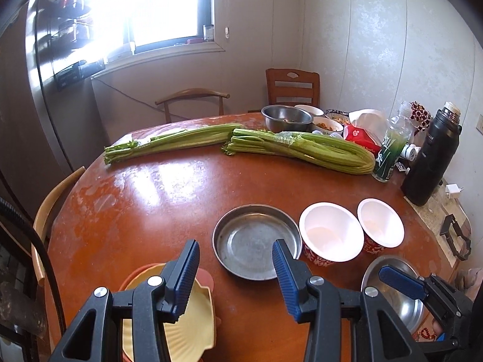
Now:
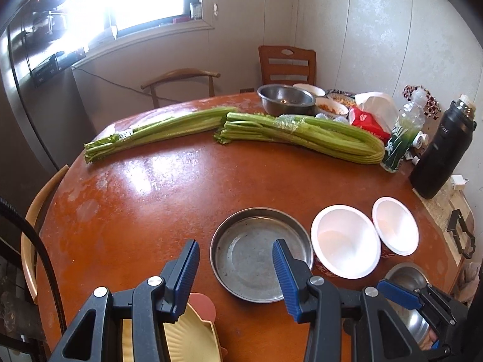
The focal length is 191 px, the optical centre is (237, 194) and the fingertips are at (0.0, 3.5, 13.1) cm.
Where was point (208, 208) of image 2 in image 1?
[213, 205]
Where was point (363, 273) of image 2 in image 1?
[346, 258]
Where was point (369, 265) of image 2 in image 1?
[353, 251]
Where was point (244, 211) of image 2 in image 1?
[244, 207]
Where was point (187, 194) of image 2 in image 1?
[196, 194]
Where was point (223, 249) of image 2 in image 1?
[224, 237]
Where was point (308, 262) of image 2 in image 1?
[298, 250]
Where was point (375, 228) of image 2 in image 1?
[359, 222]
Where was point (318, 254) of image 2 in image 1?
[307, 242]
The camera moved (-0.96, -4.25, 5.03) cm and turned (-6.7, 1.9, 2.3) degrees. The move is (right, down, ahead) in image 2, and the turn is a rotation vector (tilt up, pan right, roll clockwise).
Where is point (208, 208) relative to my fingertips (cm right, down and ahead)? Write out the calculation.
Match in image 1: (213, 205)
Lens distortion: small
Without the rotation = (213, 205) rotated by (6.7, -1.9, -2.3) degrees = (207, 184)
Disparity in y = 184 - 208 = -24 px
Pixels from centre = 184 - 194 = -10 px
Depth = (focal length × move down - pixels from centre × move ahead) / disparity = (191 × (-4.25) - (-10) × 5.03) / (-24) = (-811.75 - (-50.3)) / (-24) = -761.45 / (-24) = 31.7 cm
Right of the camera = (x - centre x) × depth / focal length = (208 - 237) × 31.7 / 191 = -4.8 cm
Down from the camera = (y - centre y) × depth / focal length = (208 - 194) × 31.7 / 191 = 2.3 cm
Offset = (right, down, depth) - fingertips = (-4.8, 2.3, 31.7) - (0.0, 3.5, 13.1) = (-4.8, -1.2, 18.6) cm
If I closed now, would that point be between the fingertips? no
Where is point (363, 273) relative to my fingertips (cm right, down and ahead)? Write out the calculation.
Match in image 1: (346, 258)
Lens distortion: too large to triangulate
Estimated depth ≈ 18.4 cm
Right of the camera ≈ 15.5 cm
Down from the camera ≈ 9.7 cm
Offset = (right, down, depth) - fingertips = (15.5, 9.7, 18.4) - (0.0, 3.5, 13.1) = (15.5, 6.2, 5.3) cm
If I closed now, would that point be between the fingertips? no
